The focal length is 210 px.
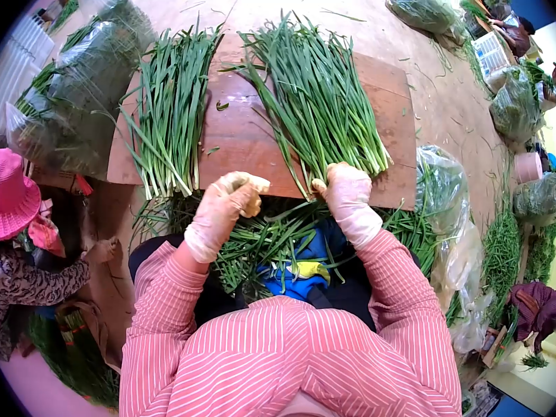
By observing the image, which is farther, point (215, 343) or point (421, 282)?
point (421, 282)

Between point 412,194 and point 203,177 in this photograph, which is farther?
point 412,194

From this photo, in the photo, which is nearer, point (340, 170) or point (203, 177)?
point (340, 170)

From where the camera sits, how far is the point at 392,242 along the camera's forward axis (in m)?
0.303

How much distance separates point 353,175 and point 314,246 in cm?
20.1

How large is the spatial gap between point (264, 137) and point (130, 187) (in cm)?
65.5

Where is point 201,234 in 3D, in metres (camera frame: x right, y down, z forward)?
(-0.097, 0.032, 0.256)

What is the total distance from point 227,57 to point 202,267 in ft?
1.509

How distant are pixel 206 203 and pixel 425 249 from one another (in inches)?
28.31

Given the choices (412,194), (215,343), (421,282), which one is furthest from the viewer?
(412,194)

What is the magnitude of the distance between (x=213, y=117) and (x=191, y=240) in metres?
0.288

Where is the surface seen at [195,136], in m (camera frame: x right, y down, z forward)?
(-0.172, -0.150, 0.405)

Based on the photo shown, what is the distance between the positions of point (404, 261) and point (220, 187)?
0.989 feet

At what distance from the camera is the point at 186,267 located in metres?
0.252

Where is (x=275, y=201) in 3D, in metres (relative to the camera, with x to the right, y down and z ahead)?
(-0.007, -0.018, 0.535)

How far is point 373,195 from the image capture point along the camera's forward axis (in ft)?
1.472

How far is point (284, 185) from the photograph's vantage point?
0.429m

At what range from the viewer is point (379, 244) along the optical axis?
30.8 cm

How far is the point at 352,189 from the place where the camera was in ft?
1.088

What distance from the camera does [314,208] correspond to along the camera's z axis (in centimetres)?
51.5

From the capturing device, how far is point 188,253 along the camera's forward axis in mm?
251

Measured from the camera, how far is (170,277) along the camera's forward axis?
249mm

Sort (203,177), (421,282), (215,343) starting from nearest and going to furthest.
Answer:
(215,343)
(421,282)
(203,177)
